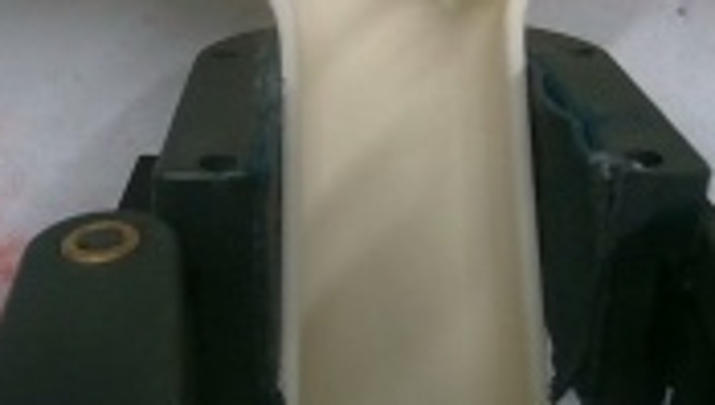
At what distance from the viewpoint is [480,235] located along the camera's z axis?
0.100m

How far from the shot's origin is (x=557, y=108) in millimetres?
83

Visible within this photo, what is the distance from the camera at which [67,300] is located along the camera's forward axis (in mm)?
63

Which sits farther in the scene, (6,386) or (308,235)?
(308,235)

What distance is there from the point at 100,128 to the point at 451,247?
0.047 meters

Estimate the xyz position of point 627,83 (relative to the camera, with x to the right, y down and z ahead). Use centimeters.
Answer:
(2.6, -1.1, 8.5)

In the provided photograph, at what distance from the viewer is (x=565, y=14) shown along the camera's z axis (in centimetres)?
10.6

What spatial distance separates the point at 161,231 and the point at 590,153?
0.036 meters

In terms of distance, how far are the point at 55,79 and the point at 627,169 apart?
0.074 m

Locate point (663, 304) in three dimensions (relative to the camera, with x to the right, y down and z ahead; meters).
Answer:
(0.026, 0.009, 0.075)

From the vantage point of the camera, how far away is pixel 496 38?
0.313 feet

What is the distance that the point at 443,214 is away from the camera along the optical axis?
0.101 m

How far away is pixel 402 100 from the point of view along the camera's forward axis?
3.98 inches

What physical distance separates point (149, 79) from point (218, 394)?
0.161ft

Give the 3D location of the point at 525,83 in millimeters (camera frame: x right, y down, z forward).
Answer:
(17, -12, 90)

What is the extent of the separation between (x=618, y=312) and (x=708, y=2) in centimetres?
5.6

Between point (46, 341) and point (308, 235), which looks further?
point (308, 235)

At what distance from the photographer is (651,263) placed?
0.074m

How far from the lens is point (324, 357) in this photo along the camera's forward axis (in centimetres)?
9.8

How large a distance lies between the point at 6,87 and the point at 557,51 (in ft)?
0.225
